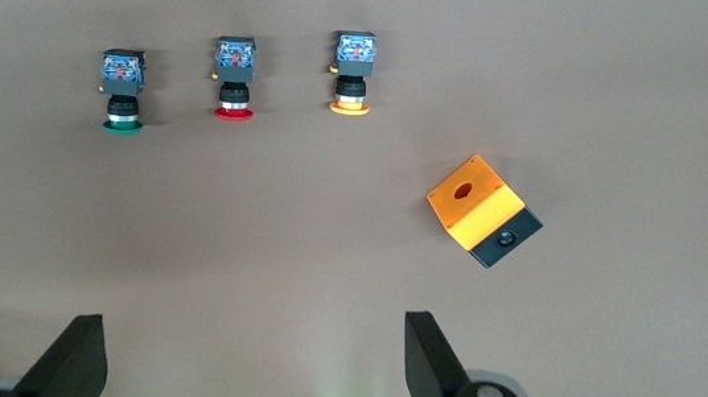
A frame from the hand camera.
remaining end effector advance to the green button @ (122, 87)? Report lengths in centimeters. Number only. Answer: 32.6
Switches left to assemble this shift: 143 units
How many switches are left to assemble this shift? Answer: There are 143 units left to assemble this shift.
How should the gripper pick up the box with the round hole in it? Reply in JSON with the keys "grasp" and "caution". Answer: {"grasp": "Turn the gripper to line up with the tilted box and close the jaws on two opposite sides.", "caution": "Grip firmly but gently, and keep the fingertips out of the hole."}
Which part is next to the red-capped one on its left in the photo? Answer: The part with the green cap is next to it on the left.
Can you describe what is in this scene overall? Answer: Three switch-like parts with blue and black bodies and differently coloured round caps lie in a row on a plain grey surface. Apart from them, on the right, is a tilted yellow-orange and black box with a round hole. Two dark gripper fingers show at the bottom edge.
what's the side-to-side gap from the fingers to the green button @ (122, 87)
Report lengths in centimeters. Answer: left: 14.2
